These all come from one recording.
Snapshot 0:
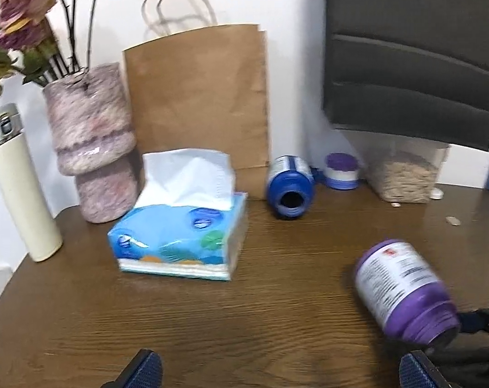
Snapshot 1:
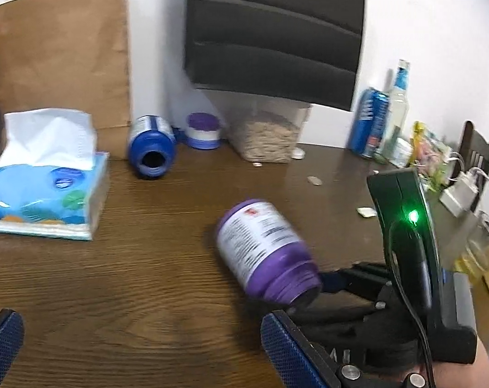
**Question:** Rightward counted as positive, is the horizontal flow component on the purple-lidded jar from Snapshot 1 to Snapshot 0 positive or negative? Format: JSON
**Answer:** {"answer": "positive"}

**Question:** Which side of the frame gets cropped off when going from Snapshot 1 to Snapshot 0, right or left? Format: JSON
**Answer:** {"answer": "right"}

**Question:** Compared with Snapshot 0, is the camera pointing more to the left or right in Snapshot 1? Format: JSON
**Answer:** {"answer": "right"}

